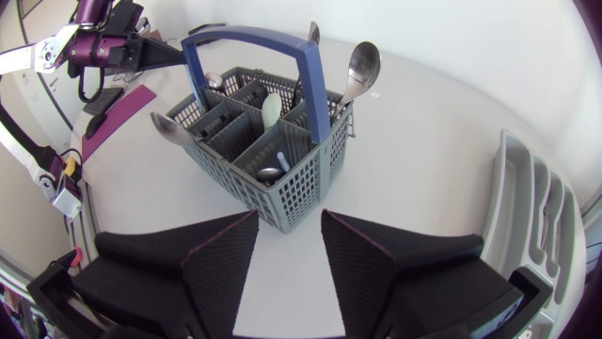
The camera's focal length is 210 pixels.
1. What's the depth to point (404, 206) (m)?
Point (404, 206) sits about 0.265 meters away.
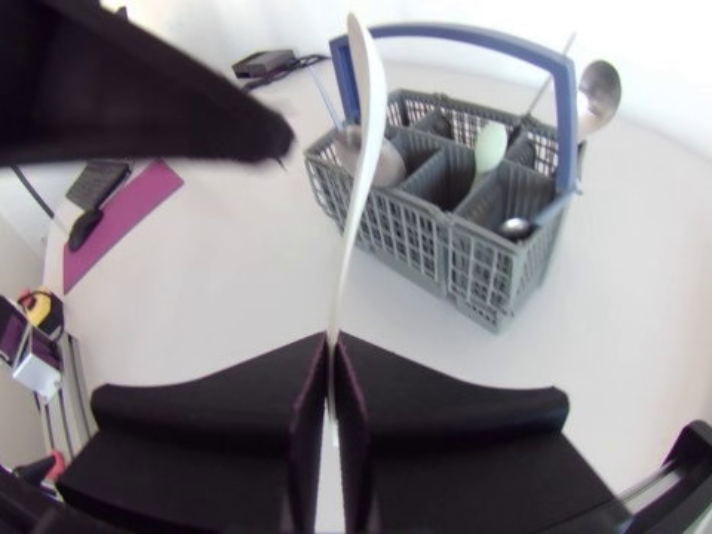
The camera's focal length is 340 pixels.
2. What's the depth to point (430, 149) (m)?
Point (430, 149) sits about 0.276 meters away.
